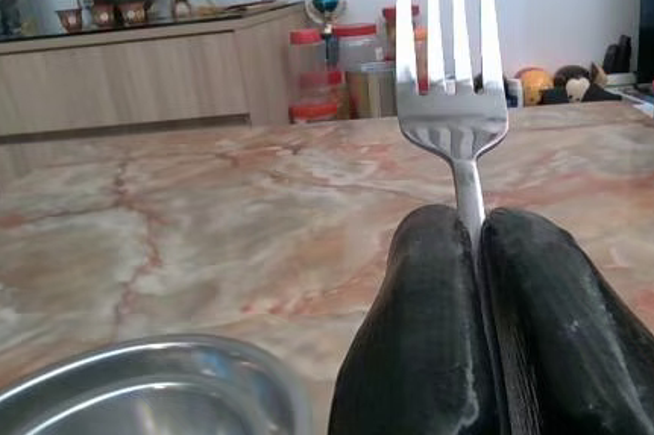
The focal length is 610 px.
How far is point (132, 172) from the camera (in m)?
0.811
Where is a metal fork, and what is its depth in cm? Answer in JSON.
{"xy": [459, 123], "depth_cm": 12.8}
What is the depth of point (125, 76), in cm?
110.0
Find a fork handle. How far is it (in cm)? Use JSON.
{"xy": [465, 168], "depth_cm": 12.0}
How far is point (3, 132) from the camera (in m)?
1.148
